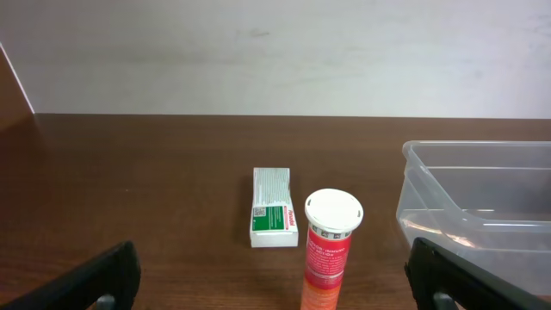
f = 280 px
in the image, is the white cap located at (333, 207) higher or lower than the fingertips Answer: Higher
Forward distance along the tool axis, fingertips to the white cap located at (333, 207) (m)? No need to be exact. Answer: 0.06m
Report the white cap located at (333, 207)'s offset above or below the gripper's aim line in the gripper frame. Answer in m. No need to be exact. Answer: 0.03m down
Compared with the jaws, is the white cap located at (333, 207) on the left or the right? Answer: Right
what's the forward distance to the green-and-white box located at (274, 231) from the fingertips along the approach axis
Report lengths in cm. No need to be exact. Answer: 16cm
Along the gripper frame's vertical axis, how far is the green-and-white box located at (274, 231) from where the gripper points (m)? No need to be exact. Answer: 0.13m down
